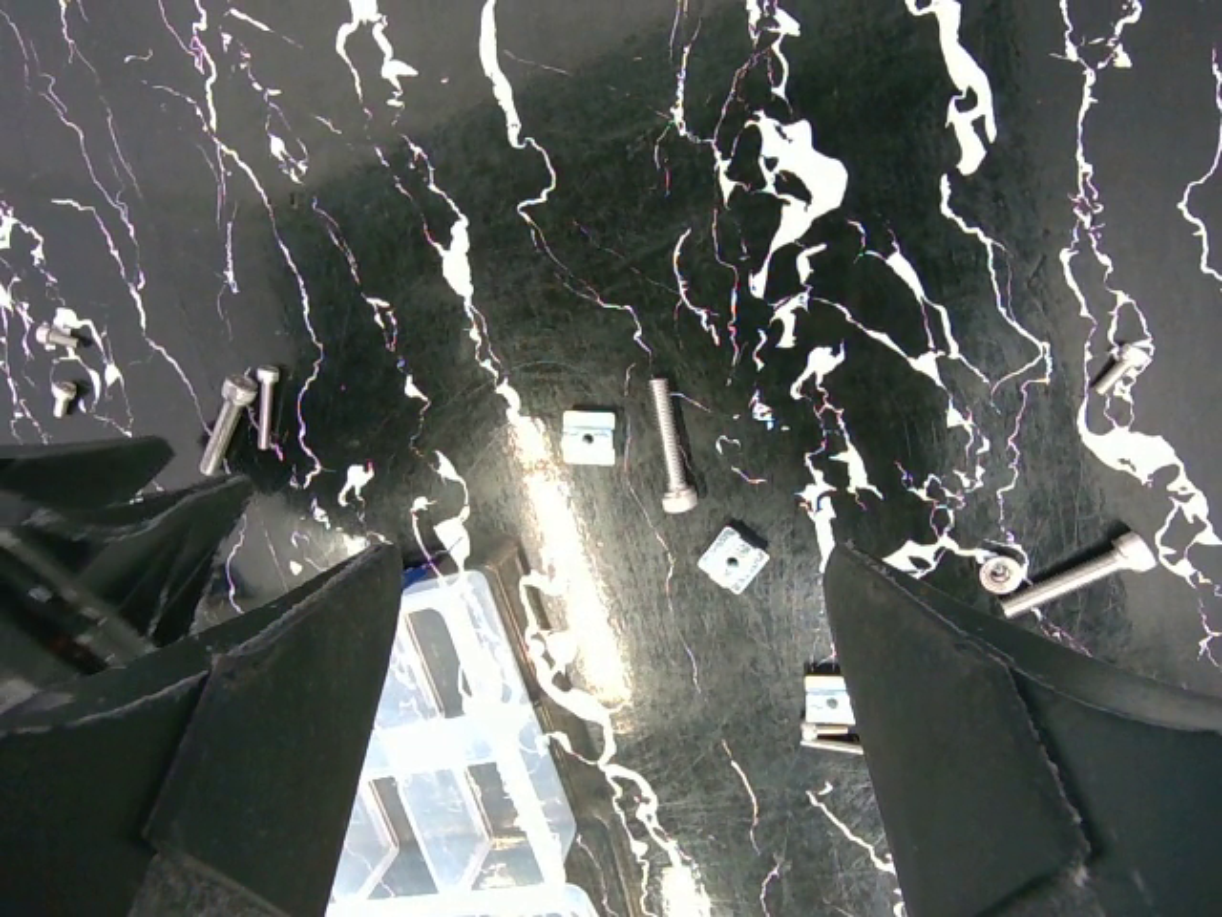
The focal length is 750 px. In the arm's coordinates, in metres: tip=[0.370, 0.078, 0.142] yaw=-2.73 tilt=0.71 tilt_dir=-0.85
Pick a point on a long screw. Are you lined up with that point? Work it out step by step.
Long screw: pixel (680, 495)
Where the gripper would land if it went straight down: (702, 450)
Offset right in the picture ≈ -0.006 m
Offset up in the picture ≈ -0.015 m
Picture right, in the arm's axes = (cos(yaw), sin(yaw)) = (cos(-2.73), sin(-2.73)) = (-0.916, -0.400)
Picture up, in the arm's axes = (-sin(yaw), cos(yaw)) = (0.400, -0.916)
Move = offset right · picture right + offset up · picture up = -0.006 · (-0.916, -0.400) + (-0.015) · (0.400, -0.916) = (-0.001, 0.016) m
Goal = tip + move = (0.370, 0.078) + (-0.001, 0.016) = (0.369, 0.094) m
Length of the move = √((-0.001)² + 0.016²) = 0.016 m
Lined up (within 0.02 m)? 0.016 < 0.02, so yes
